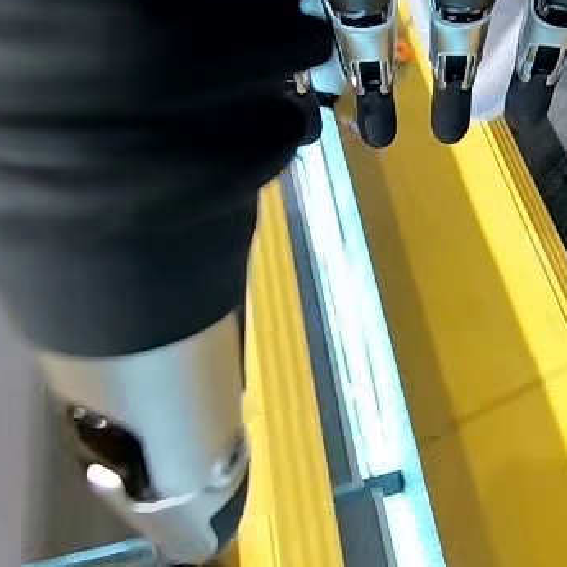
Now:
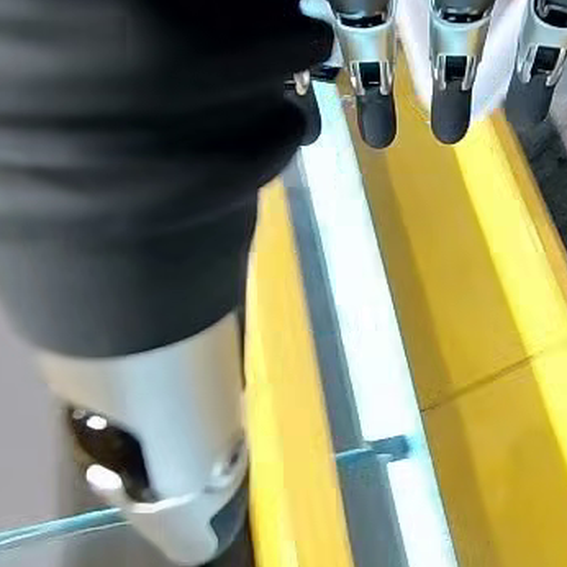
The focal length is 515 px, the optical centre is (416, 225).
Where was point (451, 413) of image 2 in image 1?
[453, 445]
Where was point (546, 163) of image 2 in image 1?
[552, 181]
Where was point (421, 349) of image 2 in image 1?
[419, 370]
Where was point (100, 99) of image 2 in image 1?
on the gripper
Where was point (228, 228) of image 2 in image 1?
on the gripper
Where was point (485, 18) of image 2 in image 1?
on the gripper
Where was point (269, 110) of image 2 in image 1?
on the gripper
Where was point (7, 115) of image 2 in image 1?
on the gripper
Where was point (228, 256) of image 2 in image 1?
on the gripper
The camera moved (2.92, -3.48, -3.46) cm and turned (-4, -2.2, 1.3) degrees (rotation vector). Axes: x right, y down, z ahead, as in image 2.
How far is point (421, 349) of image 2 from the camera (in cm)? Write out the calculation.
Match in image 1: (419, 370)
Lens distortion: small
With the camera's turn undone = (419, 370) rotated by (4, 2.2, -1.3) degrees = (441, 332)
Parallax in x = 441 - 421 = 20 px
Pixels from centre = 441 - 416 = 25 px
Depth = (focal length * move right - pixels from centre * move ahead) / parallax = (515 * 2.92 - 25 * (-3.46)) / 20 = (1503.8 - (-86.5)) / 20 = 1590.3 / 20 = 79.5 cm
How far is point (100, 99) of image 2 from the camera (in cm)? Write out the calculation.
Match in image 1: it moves with the camera, so can't triangulate
Depth by eye ≈ 4.8 cm
